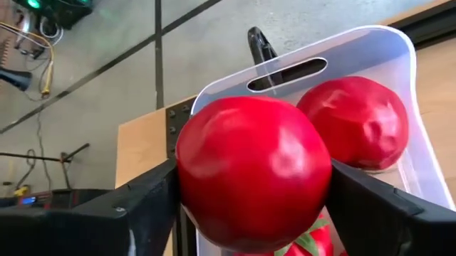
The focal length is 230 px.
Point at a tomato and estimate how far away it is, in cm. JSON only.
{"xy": [252, 155], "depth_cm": 7.8}
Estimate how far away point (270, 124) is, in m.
0.082
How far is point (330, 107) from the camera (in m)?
0.146
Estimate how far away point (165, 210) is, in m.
0.080
